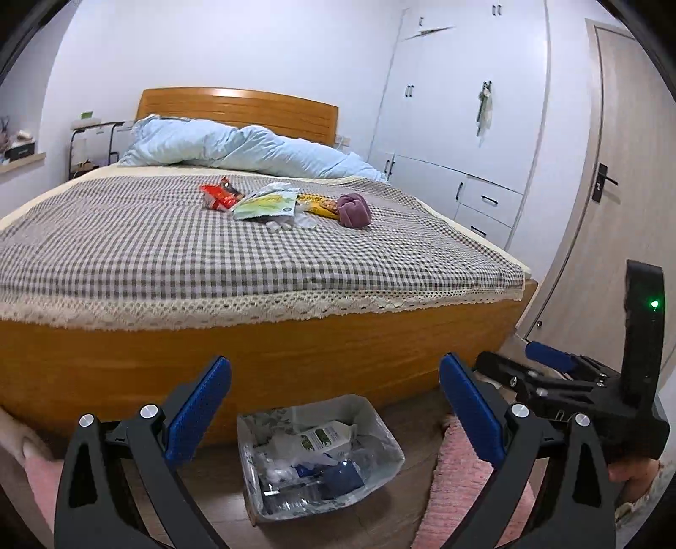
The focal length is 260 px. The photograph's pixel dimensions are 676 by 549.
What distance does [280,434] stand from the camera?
441 millimetres

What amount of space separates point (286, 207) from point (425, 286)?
0.905 feet

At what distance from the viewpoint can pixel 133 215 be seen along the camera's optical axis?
0.35m

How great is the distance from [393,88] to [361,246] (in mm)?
2399

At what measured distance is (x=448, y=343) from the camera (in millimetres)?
561

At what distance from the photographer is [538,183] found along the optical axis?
0.96 metres

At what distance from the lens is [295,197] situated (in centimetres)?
48.8

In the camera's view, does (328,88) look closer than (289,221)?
No

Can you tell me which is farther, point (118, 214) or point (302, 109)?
point (302, 109)

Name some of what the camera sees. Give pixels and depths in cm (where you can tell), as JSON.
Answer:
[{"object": "green-white packet", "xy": [266, 205], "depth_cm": 44.0}, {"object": "yellow wrapper", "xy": [319, 206], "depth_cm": 59.8}, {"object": "checked bedspread", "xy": [169, 262], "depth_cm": 26.8}, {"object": "light blue duvet", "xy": [236, 148], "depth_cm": 103.5}, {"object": "lined bin", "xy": [257, 502]}, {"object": "purple cloth ball", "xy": [354, 209], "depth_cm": 56.4}]

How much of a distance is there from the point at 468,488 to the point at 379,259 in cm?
55.8

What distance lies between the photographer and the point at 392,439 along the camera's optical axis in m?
0.41

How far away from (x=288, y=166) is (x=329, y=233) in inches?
30.50

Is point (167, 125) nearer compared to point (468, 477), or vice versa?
point (468, 477)

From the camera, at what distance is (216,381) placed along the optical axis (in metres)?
0.10

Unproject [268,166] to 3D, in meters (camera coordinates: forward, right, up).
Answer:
(1.056, -0.291, 0.529)

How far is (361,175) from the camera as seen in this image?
116.8 centimetres

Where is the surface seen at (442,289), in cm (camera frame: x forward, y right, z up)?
(43.9, 19.5, -1.0)
